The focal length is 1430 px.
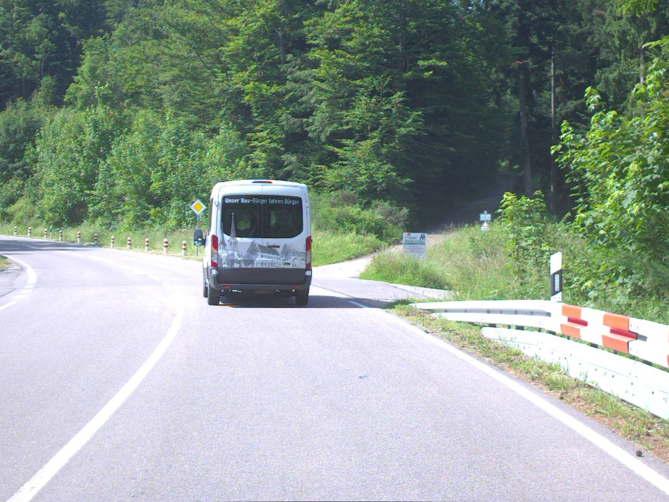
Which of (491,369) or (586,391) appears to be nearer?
(586,391)

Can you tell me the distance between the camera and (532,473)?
8939 millimetres

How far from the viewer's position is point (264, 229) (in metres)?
26.9

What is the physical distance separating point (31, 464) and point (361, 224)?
2679 inches

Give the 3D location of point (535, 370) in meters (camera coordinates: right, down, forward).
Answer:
(2.10, 1.23, 14.94)

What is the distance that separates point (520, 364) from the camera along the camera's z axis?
51.7 feet

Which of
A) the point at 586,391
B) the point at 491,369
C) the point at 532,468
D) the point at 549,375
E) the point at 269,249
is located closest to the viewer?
the point at 532,468

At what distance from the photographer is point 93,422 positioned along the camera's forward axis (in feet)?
36.7

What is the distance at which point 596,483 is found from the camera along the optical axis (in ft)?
28.2

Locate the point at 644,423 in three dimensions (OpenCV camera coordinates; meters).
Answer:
(2.35, 1.31, 10.90)

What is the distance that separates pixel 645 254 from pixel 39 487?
38.4ft

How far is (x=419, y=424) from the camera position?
11.1 meters

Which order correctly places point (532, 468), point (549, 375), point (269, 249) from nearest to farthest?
point (532, 468)
point (549, 375)
point (269, 249)

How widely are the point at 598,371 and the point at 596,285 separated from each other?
29.7 feet

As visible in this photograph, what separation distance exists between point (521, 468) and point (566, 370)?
18.6ft

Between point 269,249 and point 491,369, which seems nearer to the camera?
point 491,369

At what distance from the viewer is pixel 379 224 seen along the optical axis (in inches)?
3065

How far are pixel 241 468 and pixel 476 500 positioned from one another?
1.71 m

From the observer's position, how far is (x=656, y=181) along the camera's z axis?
61.4ft

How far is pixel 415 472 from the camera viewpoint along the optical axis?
8.91 meters

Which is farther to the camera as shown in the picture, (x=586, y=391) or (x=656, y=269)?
(x=656, y=269)

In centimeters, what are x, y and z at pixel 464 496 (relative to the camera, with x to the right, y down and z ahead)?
(74, 140, 822)

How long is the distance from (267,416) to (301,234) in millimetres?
15459
